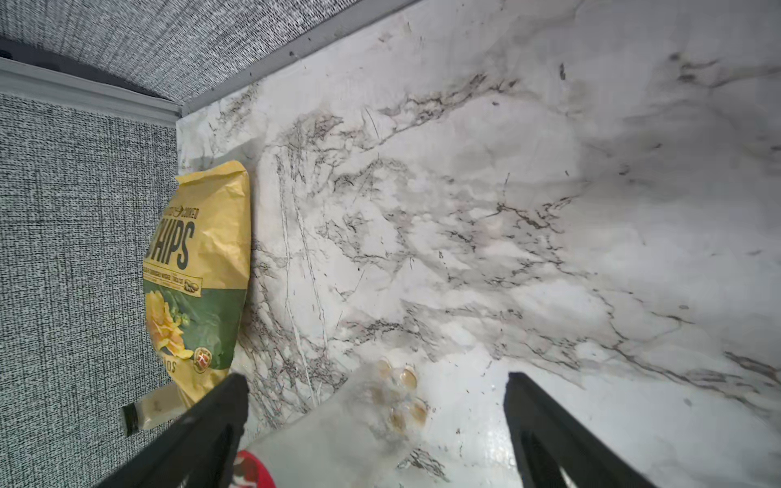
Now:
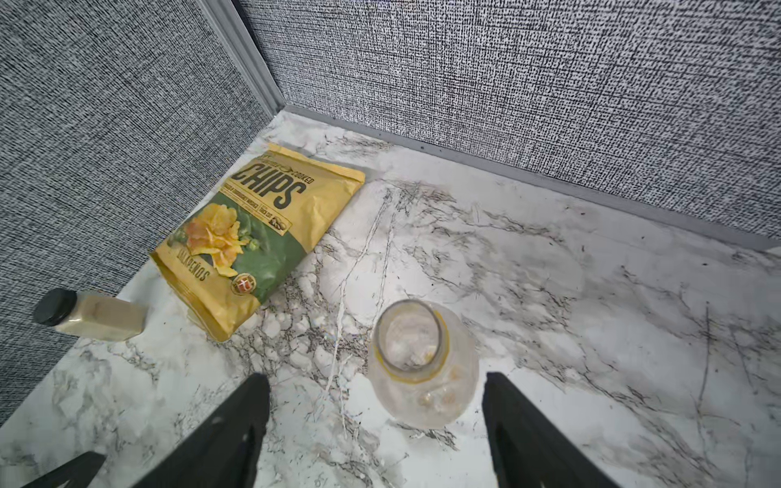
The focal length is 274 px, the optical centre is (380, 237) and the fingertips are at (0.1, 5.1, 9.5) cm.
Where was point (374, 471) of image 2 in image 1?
out of view
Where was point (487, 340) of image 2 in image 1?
[443, 327]
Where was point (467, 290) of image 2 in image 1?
[397, 259]
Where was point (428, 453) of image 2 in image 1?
[421, 485]
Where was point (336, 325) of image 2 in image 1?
[299, 353]
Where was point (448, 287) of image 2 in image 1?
[376, 265]
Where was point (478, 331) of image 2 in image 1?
[427, 317]
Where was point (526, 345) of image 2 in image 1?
[499, 320]
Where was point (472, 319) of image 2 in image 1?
[416, 302]
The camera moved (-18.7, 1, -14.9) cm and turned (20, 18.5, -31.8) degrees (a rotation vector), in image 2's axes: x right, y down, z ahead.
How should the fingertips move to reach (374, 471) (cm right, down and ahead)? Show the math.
In image 1: out of view, so can't triangulate
Depth ~ 27.6 cm
Right of the camera ~ -0.6 cm
Down from the camera ~ 22.2 cm
Offset = (right, down, depth) - fingertips = (-0.6, 22.2, 27.6) - (0.1, 5.1, 9.5) = (-0.7, 17.1, 18.1) cm
If I closed now, would that point be between the fingertips? no
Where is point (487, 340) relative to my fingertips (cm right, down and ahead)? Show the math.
In image 1: (443, 327)
Lens distortion: small
Corrected for the turn = (443, 327) rotated by (-20, -18.5, 31.8) degrees = (260, 449)
Disparity in x = 260 - 487 = -227 px
Pixels from centre = 260 - 380 = -120 px
Depth = (focal length * move right - pixels from centre * move ahead) / disparity = (274 * (-18.7) - (-120) * (-14.9)) / (-227) = (-5123.8 - 1788) / (-227) = -6911.8 / (-227) = 30.4 cm
Right of the camera ~ 11.9 cm
Down from the camera ~ 10.7 cm
Offset = (right, down, depth) - fingertips = (11.9, 10.7, 30.4) - (0.1, 5.1, 9.5) = (11.8, 5.6, 20.9) cm
If I closed now, would that point be between the fingertips? no
